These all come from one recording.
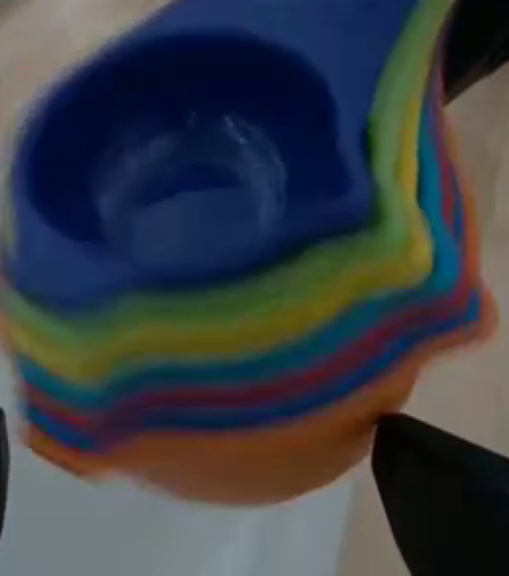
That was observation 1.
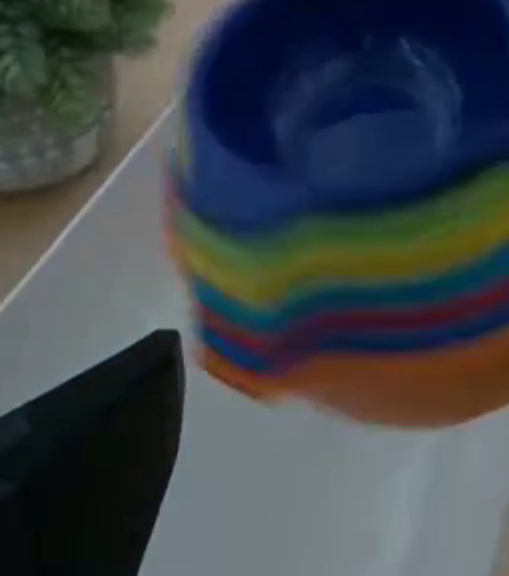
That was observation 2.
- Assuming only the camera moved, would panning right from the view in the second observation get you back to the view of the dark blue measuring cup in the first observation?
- yes
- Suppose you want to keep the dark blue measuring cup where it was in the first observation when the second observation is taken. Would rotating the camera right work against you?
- no
